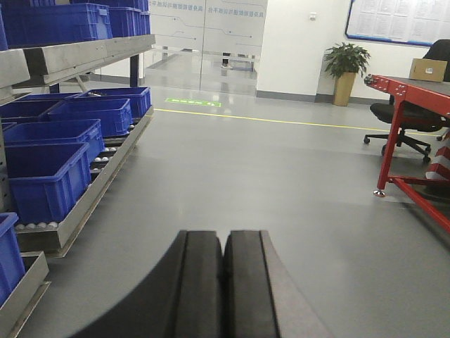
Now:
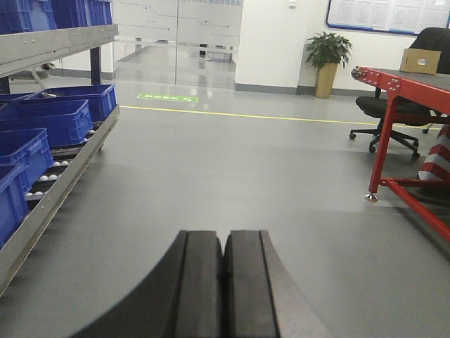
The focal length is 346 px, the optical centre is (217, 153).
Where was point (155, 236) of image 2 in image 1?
[184, 215]
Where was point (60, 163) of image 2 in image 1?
[109, 149]
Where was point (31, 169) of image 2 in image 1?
[90, 151]
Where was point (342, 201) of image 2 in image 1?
[352, 195]
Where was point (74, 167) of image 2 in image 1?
[121, 153]
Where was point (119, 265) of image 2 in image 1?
[156, 235]
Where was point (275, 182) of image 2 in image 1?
[291, 177]
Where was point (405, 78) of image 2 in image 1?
[410, 84]
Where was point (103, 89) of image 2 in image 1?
[141, 90]
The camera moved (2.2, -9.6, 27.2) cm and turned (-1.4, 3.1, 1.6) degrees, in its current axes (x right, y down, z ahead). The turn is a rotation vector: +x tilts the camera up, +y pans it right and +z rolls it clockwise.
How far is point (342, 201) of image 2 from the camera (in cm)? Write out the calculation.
In image 1: (352, 195)
Lens distortion: small
With the camera's turn undone = (352, 195) rotated by (1.4, -3.1, -1.6) degrees = (332, 182)
Disparity in y = 182 - 201 = -19 px
Pixels from centre = 182 - 153 = 29 px
Depth = (focal length * move down - pixels from centre * move ahead) / disparity = (346 * (-9.6) - 29 * 27.2) / (-19) = (-3321.6 - 788.8) / (-19) = -4110.4 / (-19) = 216.3 cm
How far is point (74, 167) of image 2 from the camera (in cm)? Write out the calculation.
In image 1: (121, 153)
Lens distortion: small
With the camera's turn undone = (121, 153) rotated by (1.4, -3.1, -1.6) degrees = (100, 147)
Disparity in x = 100 - 74 = 26 px
Pixels from centre = 100 - 217 = -117 px
Depth = (focal length * move right - pixels from centre * move ahead) / disparity = (346 * 2.2 - (-117) * 27.2) / 26 = (761.2 - (-3182.4)) / 26 = 3943.6 / 26 = 151.7 cm
